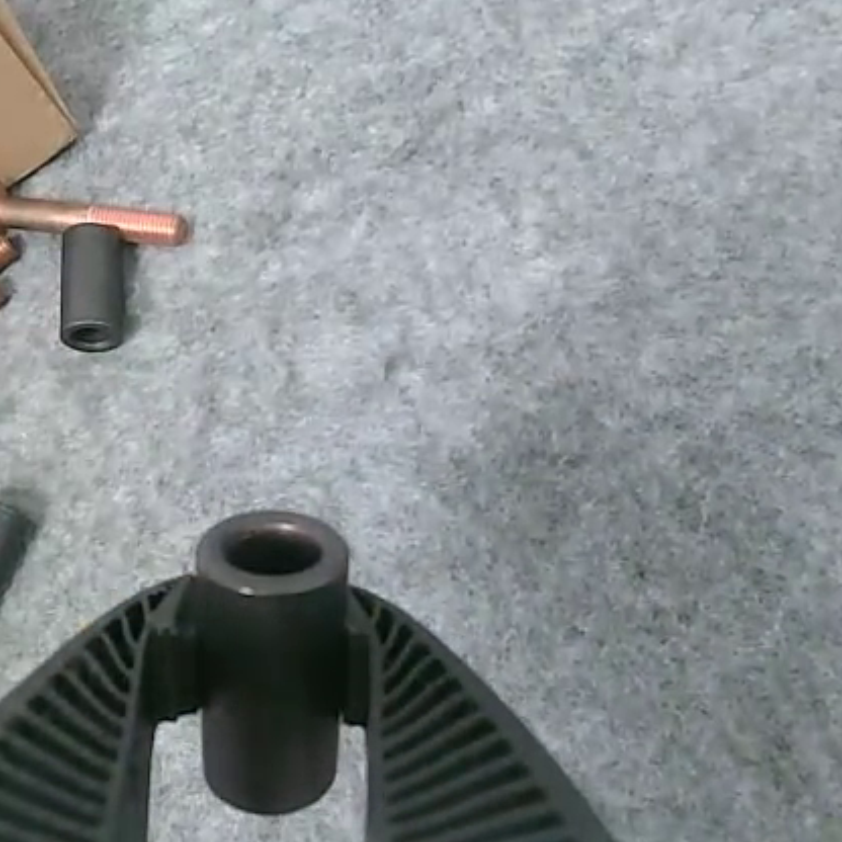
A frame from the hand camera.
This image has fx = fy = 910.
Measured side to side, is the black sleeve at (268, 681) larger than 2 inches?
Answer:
No.
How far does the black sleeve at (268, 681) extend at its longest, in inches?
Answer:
Roughly 1.7 inches.
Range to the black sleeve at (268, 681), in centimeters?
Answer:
Roughly 11.8 centimeters.
